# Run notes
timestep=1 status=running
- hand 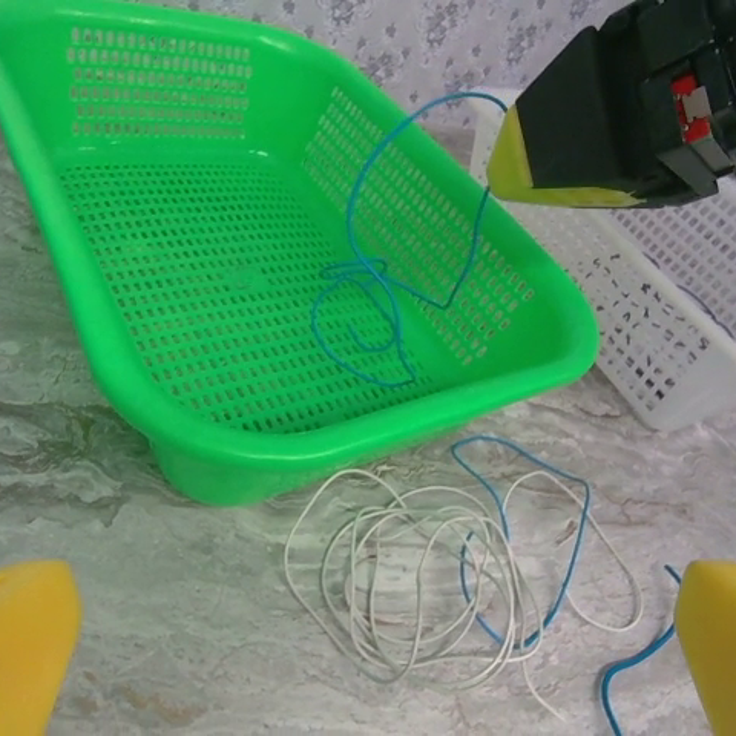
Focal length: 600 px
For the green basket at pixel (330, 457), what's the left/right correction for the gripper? The left/right displacement of the green basket at pixel (330, 457) relative to the tool tip is 1.6 centimetres to the left.
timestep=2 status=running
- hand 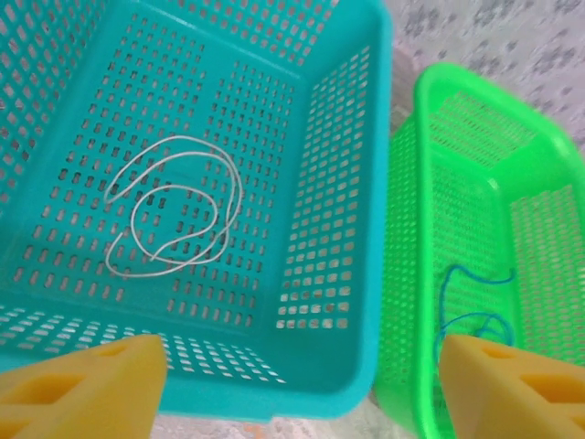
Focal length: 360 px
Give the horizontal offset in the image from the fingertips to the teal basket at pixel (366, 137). The lateral shift required before the jaws line up with the teal basket at pixel (366, 137) is 5.0 centimetres to the right.
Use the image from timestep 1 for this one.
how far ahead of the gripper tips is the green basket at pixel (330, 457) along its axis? The green basket at pixel (330, 457) lies ahead of the gripper tips, along the gripper axis, by 10.9 centimetres.
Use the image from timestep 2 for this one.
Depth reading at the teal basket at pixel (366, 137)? Judging by eye, the teal basket at pixel (366, 137) is 27.7 centimetres from the camera.
